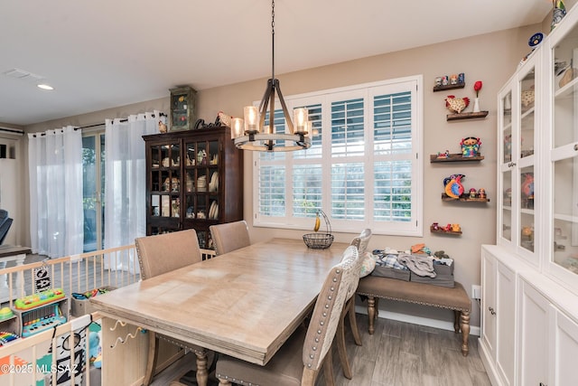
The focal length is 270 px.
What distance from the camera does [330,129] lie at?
2.94m

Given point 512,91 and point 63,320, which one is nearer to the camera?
point 512,91

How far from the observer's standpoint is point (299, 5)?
203 centimetres

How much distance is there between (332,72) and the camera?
2.95 m

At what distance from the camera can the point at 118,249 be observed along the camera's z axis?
102 inches

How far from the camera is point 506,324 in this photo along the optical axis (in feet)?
5.20

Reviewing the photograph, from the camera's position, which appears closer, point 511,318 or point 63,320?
point 511,318

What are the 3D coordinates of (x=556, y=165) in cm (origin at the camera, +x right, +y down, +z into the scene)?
(132, -13, 130)

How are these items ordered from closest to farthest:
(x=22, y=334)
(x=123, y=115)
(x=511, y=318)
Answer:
(x=511, y=318) → (x=22, y=334) → (x=123, y=115)

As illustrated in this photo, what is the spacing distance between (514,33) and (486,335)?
2.48m

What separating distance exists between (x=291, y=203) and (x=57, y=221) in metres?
4.75

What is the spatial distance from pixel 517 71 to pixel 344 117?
1432mm

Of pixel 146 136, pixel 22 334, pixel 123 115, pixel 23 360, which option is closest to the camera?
pixel 23 360

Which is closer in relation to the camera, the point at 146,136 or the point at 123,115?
the point at 146,136

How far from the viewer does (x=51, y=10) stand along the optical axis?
2.04 m

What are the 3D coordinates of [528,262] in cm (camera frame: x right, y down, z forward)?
(137, 40, 152)

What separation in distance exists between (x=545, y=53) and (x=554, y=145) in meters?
0.50

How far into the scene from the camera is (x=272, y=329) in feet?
3.32

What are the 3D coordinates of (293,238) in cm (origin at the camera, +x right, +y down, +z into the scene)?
(6, 53, 314)

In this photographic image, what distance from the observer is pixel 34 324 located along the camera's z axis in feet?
7.52

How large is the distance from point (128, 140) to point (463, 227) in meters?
4.53

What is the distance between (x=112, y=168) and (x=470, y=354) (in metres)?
4.98

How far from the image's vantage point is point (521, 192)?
1.68 m
